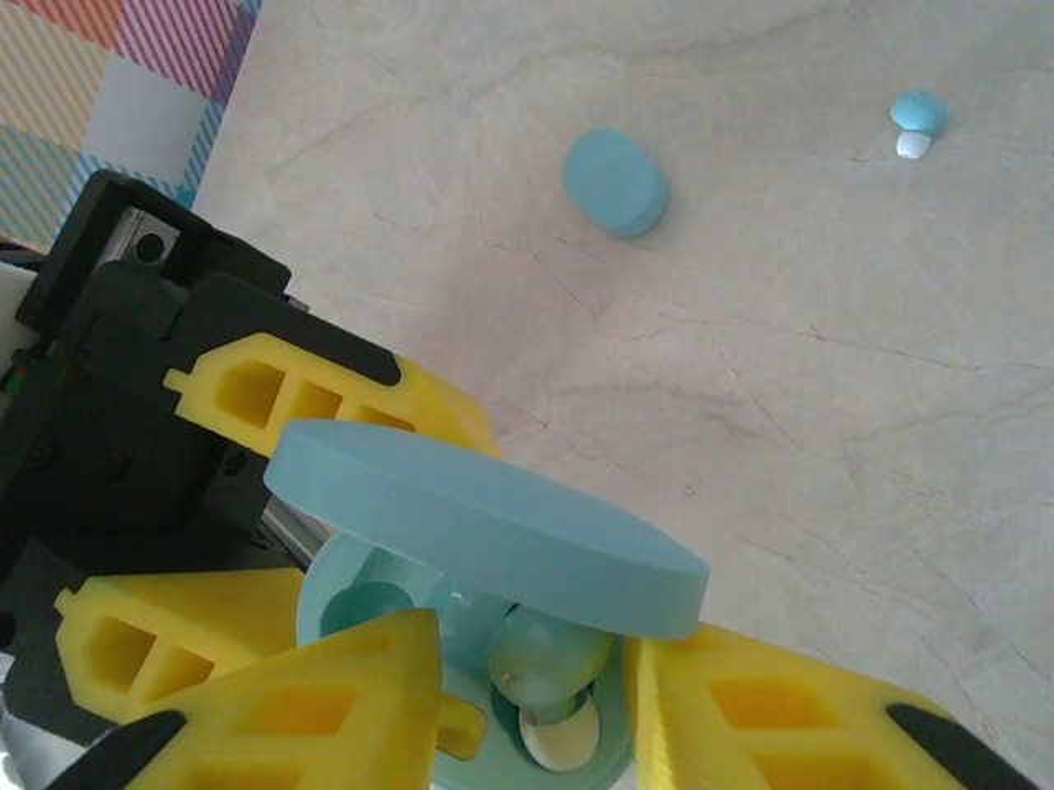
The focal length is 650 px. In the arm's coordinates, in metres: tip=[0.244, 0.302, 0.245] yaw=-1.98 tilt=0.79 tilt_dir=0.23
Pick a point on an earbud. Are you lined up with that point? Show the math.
Earbud: at (547, 657)
Where the gripper would land if lowered straight down: (529, 641)
Gap right in the picture ≈ 0.007 m
Gap up in the picture ≈ 0.000 m
Picture right, in the arm's axes = (cos(yaw), sin(yaw)) = (cos(-1.98), sin(-1.98)) = (-0.398, -0.917)
Picture up, in the arm's axes = (-sin(yaw), cos(yaw)) = (0.917, -0.398)
Move = gap right · picture right + gap up · picture up = 0.007 · (-0.398, -0.917) + 0.000 · (0.917, -0.398) = (-0.003, -0.006) m
Target = tip + move = (0.244, 0.302) + (-0.003, -0.006) = (0.241, 0.296) m
Length of the move = √((-0.003)² + (-0.006)²) = 0.007 m
Lined up (within 0.02 m)? 0.007 < 0.02, so yes
